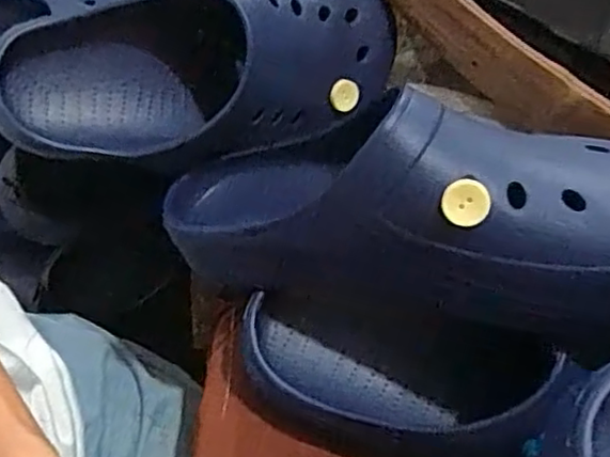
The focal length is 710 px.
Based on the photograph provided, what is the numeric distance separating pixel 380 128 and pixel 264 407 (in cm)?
18.5

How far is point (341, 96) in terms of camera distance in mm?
459

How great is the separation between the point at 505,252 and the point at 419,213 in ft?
0.136

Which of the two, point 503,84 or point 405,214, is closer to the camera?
point 405,214

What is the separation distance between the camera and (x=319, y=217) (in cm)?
35.4

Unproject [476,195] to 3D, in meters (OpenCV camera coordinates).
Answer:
(0.074, -0.014, 0.310)

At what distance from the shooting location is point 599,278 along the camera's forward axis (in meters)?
0.307

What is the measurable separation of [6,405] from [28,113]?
0.167 metres

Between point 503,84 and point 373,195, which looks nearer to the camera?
point 373,195

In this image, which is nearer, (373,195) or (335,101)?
(373,195)

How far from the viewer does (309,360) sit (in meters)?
0.424

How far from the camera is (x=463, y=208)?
312 millimetres

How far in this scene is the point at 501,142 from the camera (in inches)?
13.87

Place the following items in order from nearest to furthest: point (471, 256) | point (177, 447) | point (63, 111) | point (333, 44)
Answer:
point (471, 256), point (63, 111), point (333, 44), point (177, 447)

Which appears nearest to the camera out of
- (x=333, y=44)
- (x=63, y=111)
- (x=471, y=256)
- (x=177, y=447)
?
(x=471, y=256)

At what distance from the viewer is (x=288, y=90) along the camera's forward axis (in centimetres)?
44.4

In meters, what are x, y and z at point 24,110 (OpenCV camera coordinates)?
(-0.160, -0.067, 0.398)

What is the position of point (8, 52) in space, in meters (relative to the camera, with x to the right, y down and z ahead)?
(-0.167, -0.099, 0.391)

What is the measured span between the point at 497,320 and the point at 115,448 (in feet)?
0.938

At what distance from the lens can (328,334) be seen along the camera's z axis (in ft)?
1.388

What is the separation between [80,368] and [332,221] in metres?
0.279

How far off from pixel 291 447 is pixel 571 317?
17.7 cm

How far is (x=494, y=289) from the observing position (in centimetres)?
33.4
